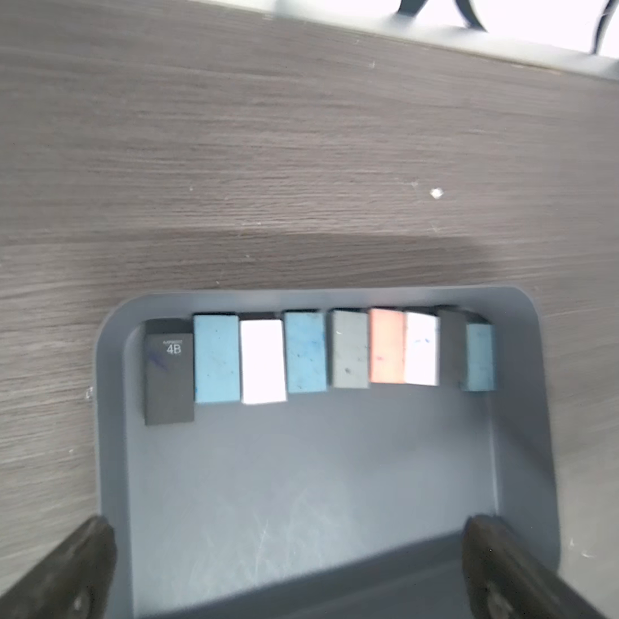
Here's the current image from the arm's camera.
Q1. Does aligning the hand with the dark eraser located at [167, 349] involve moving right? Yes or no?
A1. No.

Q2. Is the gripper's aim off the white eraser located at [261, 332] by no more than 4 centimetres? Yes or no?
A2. Yes.

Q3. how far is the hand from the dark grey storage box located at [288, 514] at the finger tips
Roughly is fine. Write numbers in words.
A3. Fourteen centimetres.

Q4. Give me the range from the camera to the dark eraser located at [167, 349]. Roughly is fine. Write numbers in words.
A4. Twenty centimetres.

